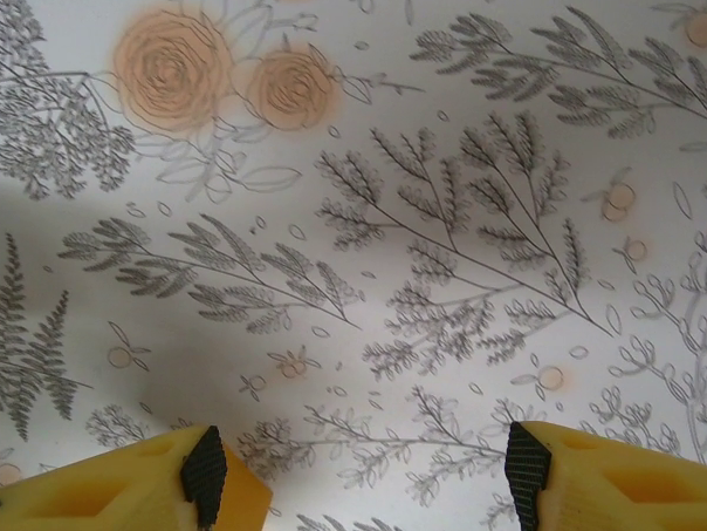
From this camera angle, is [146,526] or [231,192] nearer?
[146,526]

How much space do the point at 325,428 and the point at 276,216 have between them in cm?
8.1

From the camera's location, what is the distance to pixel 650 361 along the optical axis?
16.5 centimetres

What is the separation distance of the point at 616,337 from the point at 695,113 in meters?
0.082

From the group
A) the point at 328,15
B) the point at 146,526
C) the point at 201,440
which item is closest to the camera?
the point at 146,526

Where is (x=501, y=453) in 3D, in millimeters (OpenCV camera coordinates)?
(56, 71, 171)

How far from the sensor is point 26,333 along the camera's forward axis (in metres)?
0.170

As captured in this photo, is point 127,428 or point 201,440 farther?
point 127,428

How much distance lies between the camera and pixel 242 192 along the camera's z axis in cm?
16.1

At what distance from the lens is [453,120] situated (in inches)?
6.17

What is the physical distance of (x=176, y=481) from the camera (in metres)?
0.073

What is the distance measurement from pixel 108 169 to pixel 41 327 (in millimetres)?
64

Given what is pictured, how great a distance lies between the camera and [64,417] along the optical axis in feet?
0.569

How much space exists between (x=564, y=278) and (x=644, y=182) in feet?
0.141

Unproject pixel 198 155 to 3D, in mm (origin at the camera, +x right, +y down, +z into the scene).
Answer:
(-54, -38, 160)

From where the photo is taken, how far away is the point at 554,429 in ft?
0.273

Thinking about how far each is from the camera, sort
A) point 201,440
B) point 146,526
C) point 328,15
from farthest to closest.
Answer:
point 328,15 → point 201,440 → point 146,526

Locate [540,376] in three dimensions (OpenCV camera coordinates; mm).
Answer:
(69, 41, 167)

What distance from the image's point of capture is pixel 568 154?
0.157m

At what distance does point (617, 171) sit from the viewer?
0.516 feet

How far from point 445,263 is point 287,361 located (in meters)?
0.068

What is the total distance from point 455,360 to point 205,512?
10.5 centimetres
